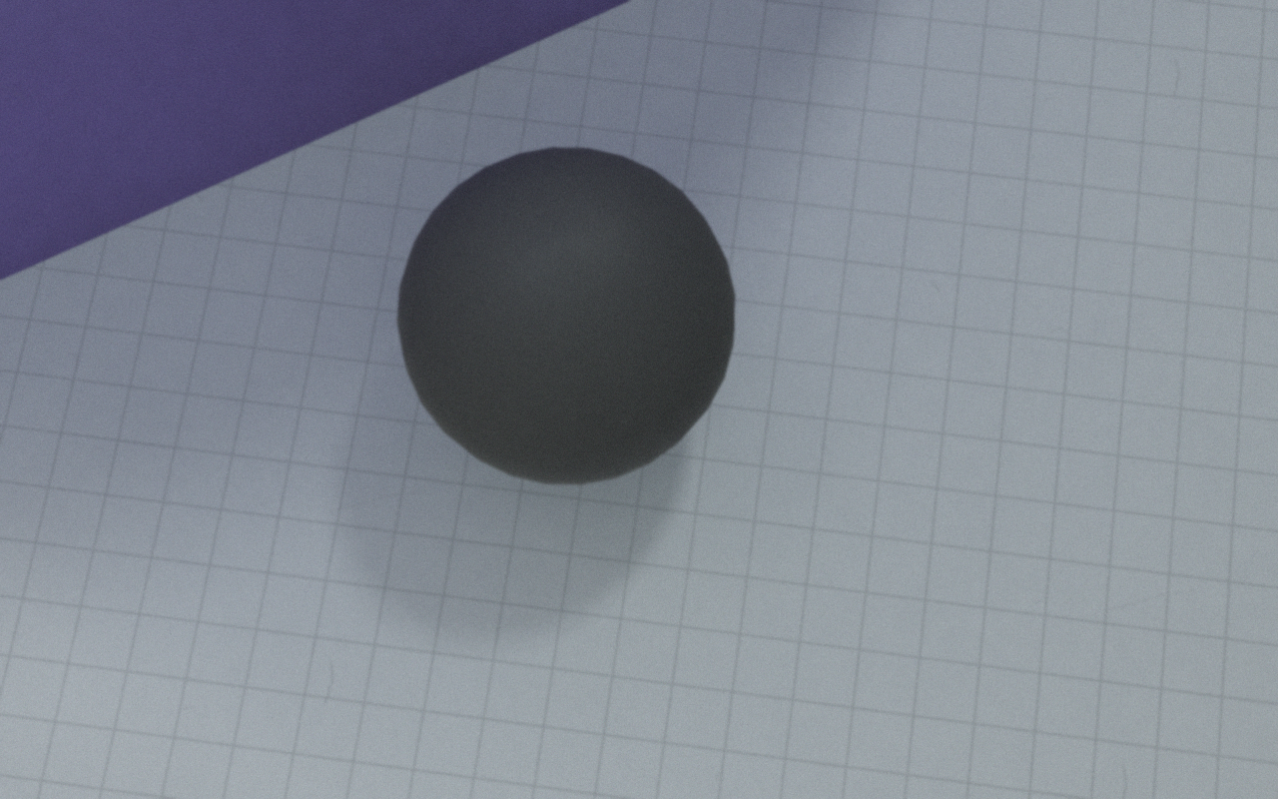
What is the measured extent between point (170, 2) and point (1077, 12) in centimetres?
20.3

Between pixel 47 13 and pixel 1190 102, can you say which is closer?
pixel 47 13

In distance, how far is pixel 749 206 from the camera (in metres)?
0.574

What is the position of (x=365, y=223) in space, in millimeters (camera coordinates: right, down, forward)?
(-58, -38, 574)

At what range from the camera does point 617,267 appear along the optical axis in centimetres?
49.8

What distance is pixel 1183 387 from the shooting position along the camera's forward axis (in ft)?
1.830

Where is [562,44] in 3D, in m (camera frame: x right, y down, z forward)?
(-0.017, -0.078, 0.589)

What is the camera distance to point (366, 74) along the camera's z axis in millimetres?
567

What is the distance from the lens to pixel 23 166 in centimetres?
53.4

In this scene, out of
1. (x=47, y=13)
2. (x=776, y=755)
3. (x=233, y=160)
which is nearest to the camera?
(x=47, y=13)

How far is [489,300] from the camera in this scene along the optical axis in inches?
19.62

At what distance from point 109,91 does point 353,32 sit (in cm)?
5.3

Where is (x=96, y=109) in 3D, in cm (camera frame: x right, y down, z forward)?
(-10.7, -5.7, 52.9)

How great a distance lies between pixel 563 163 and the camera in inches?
20.16

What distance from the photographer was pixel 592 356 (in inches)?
19.58

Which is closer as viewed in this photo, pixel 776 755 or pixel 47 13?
pixel 47 13

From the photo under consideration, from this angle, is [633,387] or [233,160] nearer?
[633,387]

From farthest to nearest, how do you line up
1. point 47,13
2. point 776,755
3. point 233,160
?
point 233,160
point 776,755
point 47,13

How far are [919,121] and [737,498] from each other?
0.313ft

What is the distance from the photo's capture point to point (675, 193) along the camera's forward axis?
518 millimetres

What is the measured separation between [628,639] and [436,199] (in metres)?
0.107

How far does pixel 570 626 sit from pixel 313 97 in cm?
12.5

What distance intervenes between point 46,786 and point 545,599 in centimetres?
10.5
